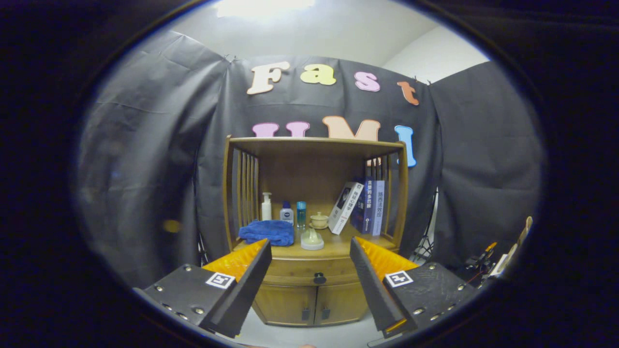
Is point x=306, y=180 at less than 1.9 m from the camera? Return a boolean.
true
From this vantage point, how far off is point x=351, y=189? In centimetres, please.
64.0 cm
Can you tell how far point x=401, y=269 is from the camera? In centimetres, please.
7.8 cm
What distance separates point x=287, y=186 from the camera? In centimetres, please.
77.1 cm
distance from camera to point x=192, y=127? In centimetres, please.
62.7 cm
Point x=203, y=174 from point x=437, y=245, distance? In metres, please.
1.726 m
